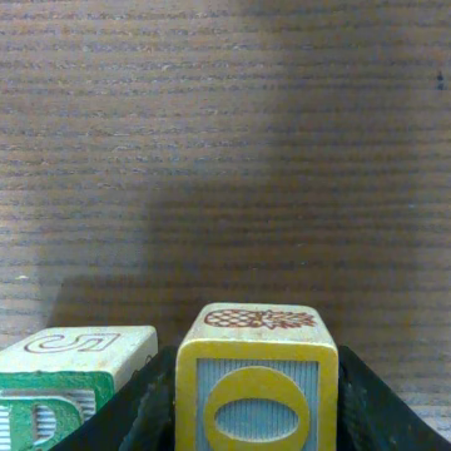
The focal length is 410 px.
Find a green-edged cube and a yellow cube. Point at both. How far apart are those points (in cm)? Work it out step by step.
Green-edged cube: pixel (35, 390), depth ~ 7.5 cm
Yellow cube: pixel (257, 351), depth ~ 7.4 cm
Difference across the image ~ 4.2 cm
Depth difference = 7.5 - 7.4 = 0.1 cm
Straight-line distance = sqrt(difference across the image**2 + depth difference**2) = sqrt(4.2**2 + 0.1**2) = 4.2 cm
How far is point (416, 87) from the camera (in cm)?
10.1
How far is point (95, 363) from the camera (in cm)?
7.8
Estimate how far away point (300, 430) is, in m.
0.07
